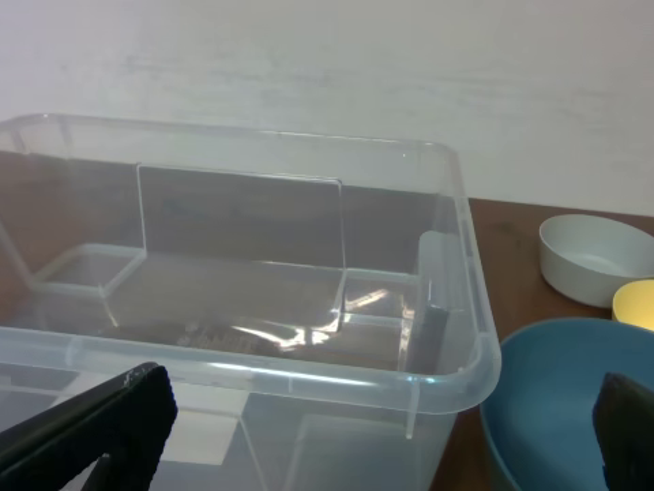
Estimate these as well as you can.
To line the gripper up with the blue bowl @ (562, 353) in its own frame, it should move 0.13 m to the right and 0.12 m down.
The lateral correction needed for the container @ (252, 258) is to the left.
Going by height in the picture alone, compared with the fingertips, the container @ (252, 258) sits higher.
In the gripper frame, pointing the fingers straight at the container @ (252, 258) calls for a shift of 0.13 m to the left and 0.13 m down.
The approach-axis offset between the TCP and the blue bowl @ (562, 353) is 0.17 m.
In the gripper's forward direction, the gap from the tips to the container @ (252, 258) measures 0.33 m.
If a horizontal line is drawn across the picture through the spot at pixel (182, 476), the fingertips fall above it.
